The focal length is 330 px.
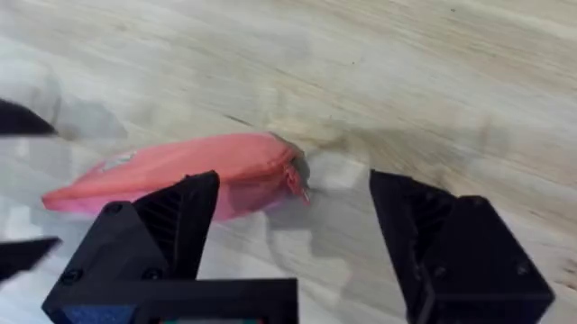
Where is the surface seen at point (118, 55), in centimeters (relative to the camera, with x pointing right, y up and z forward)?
(-20.1, 11.8, 38.0)

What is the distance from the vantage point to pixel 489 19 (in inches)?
12.82

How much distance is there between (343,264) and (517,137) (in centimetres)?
21.2

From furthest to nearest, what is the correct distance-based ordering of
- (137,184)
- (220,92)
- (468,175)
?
1. (220,92)
2. (468,175)
3. (137,184)

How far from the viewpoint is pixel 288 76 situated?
35.2 cm

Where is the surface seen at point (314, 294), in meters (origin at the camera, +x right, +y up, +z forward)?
(0.023, -0.145, 0.346)

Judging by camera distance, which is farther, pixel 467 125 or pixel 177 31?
pixel 177 31

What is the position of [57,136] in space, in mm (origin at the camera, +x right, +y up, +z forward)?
(-278, 25, 389)

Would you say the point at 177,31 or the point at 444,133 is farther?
the point at 177,31

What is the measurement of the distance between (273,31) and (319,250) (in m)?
0.239

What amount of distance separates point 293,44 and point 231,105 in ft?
0.308

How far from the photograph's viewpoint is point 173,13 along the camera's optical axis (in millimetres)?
372

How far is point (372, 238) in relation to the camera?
13.33 inches

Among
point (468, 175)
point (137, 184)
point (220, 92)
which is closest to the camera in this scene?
point (137, 184)

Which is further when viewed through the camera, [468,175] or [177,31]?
[177,31]

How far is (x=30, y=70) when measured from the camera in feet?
1.297

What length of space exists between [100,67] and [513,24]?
17.50 inches

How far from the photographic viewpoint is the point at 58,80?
390 millimetres

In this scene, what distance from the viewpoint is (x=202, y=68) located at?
366 mm

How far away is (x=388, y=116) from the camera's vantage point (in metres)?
0.338

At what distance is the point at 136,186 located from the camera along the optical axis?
302 millimetres

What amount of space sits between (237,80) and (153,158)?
12.0cm

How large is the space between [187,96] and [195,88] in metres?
0.012
